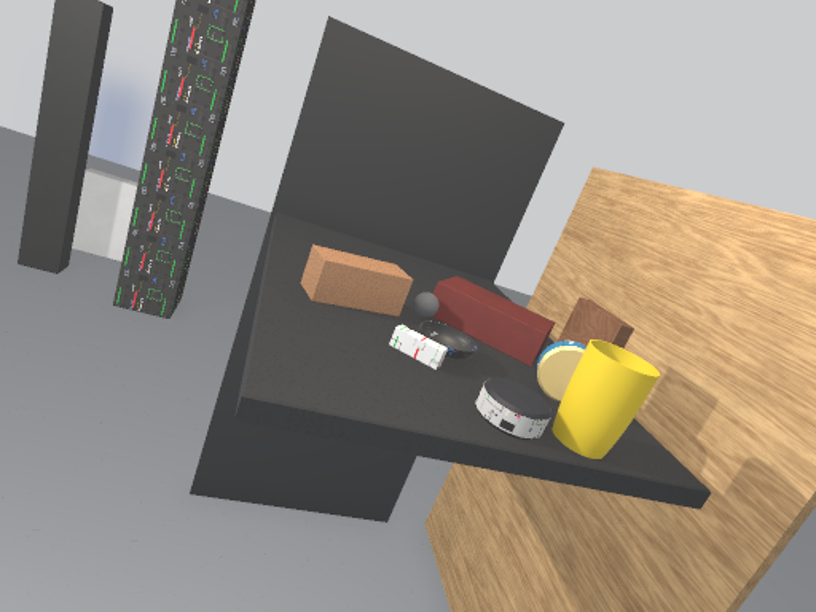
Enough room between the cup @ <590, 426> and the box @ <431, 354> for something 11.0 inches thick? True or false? false
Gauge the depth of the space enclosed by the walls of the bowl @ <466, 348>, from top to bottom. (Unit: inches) 0.9 inches
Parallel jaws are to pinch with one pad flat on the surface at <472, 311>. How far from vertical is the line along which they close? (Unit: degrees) 90°
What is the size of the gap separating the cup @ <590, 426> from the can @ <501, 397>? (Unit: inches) 0.6 inches
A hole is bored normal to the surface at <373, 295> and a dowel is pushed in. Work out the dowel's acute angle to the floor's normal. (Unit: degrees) 90°
